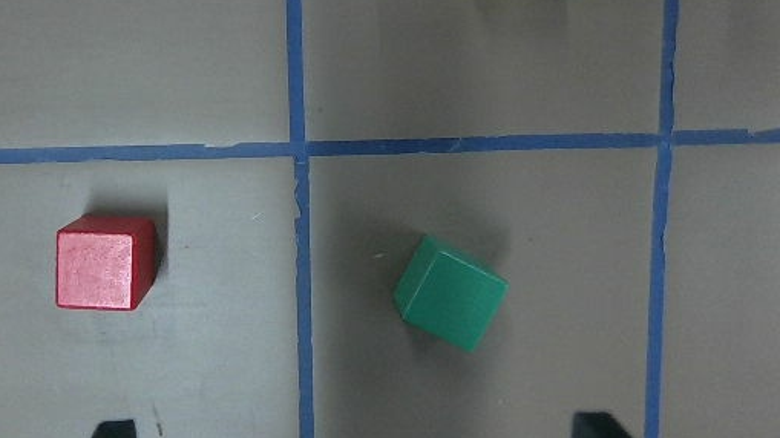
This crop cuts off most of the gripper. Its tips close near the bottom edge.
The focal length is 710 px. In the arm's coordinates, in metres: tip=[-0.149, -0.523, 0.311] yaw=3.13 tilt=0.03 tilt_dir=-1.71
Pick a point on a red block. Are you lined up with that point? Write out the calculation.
Red block: pixel (108, 265)
Going straight down, the gripper lands at: (314, 224)
Error right in the image ≈ -0.127 m
Error up in the image ≈ -0.014 m
Image right, in the arm's axes = (cos(yaw), sin(yaw)) = (cos(3.13), sin(3.13)) = (-1.000, 0.012)
Image up, in the arm's axes = (-sin(yaw), cos(yaw)) = (-0.012, -1.000)
Move = error right * image right + error up * image up = -0.127 * (-1.000, 0.012) + (-0.014) * (-0.012, -1.000) = (0.127, 0.012) m
Target = tip + move = (-0.149, -0.523) + (0.127, 0.012) = (-0.022, -0.511) m
Length of the move = sqrt(0.127^2 + 0.012^2) = 0.128 m
Lined up (within 0.02 m)? 0.128 >= 0.02, so no
